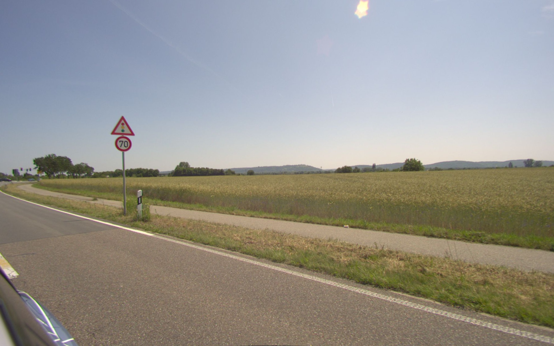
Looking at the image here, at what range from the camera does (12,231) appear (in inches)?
325

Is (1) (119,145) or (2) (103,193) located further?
(2) (103,193)

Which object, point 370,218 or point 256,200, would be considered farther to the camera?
point 256,200

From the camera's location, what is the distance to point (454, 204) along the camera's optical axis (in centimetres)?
1033

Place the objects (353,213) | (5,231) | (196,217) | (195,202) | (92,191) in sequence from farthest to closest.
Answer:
(92,191)
(195,202)
(196,217)
(353,213)
(5,231)

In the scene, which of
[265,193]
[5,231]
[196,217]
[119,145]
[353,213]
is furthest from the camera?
[265,193]

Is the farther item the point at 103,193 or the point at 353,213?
the point at 103,193

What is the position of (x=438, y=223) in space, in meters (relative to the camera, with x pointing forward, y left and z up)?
(9.90, -5.69, -1.71)

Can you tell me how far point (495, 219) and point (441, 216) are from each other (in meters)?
1.57

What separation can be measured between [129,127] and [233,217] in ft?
18.5

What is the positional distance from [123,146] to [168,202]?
33.2 ft

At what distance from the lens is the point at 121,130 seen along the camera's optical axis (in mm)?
11068

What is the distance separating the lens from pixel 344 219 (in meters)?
11.1

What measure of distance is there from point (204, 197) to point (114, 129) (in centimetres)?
842

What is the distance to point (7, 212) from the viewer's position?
43.9 ft

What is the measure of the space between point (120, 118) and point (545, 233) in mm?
14418

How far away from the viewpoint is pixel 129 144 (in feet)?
36.8

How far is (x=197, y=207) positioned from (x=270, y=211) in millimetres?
4458

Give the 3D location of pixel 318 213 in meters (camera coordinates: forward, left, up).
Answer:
(13.27, -2.12, -1.87)

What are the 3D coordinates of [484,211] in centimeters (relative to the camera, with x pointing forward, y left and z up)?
(985, -725, -132)

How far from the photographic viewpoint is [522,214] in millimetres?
8965

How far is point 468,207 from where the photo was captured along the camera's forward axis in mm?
10997

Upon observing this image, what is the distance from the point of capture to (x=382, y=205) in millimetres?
11150
